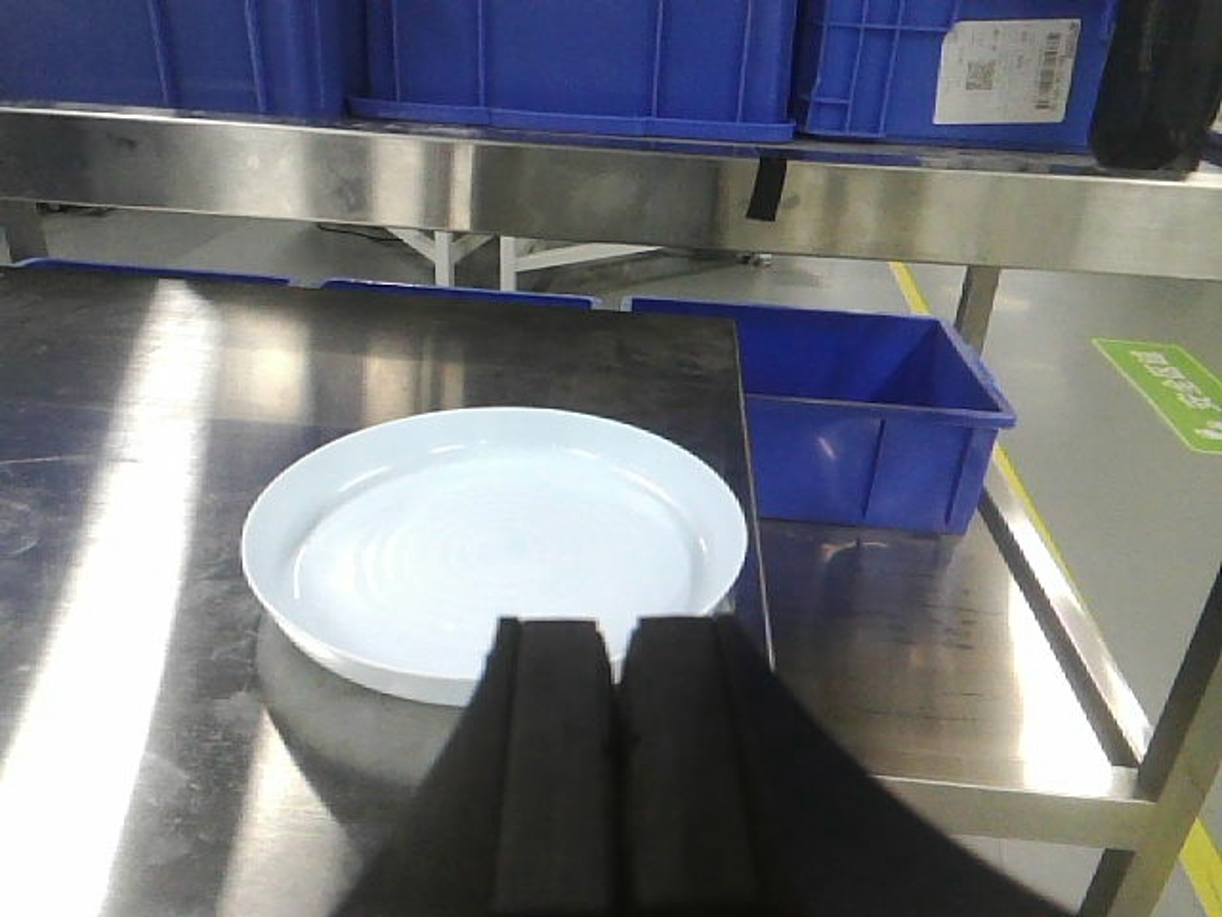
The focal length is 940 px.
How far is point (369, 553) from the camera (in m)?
0.357
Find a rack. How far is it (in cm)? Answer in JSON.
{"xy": [986, 211], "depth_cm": 57.5}
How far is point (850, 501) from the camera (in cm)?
111.1
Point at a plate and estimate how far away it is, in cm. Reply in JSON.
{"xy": [430, 526], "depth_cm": 37.6}
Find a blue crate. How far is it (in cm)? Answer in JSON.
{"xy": [871, 75], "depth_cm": 73.5}
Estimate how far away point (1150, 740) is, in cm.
83.1
